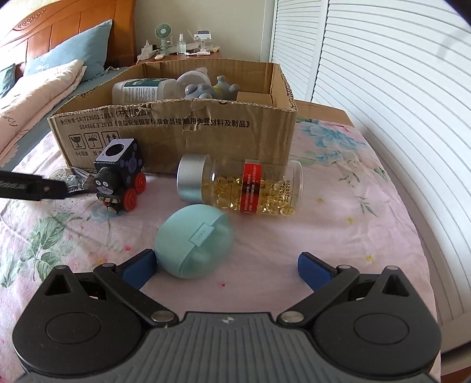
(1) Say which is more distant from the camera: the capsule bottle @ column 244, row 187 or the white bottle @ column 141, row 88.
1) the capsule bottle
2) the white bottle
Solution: 2
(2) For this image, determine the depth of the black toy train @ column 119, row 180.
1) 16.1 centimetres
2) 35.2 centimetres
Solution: 1
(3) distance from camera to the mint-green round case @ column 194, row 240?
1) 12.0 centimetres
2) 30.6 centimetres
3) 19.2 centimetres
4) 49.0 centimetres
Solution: 1
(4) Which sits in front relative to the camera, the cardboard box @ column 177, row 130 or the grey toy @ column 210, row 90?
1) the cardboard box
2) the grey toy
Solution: 1
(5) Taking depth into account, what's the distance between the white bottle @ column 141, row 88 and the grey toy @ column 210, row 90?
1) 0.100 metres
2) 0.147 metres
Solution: 1
